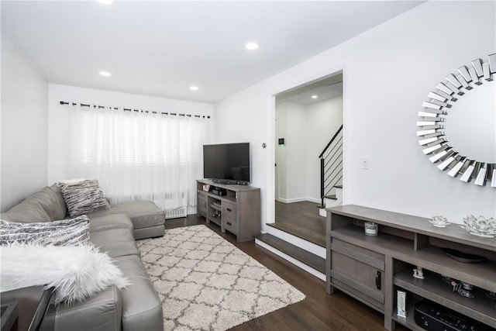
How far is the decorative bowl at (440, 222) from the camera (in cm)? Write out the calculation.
Edges: (429, 220), (449, 222)
Physical span ≈ 14.4 cm
Span in pixels = √((449 − 429)² + (222 − 220)²) = 20 px
Focal length ≈ 230 px
Distance = focal length × physical span ÷ span in pixels = 230 × 14.4 ÷ 20 = 165.6 cm
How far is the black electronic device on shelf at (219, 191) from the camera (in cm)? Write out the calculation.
Edges: (209, 190), (226, 194)
Physical span ≈ 31.5 cm
Span in pixels = √((226 − 209)² + (194 − 190)²) = 17 px
Distance = focal length × physical span ÷ span in pixels = 230 × 31.5 ÷ 17 = 426.2 cm
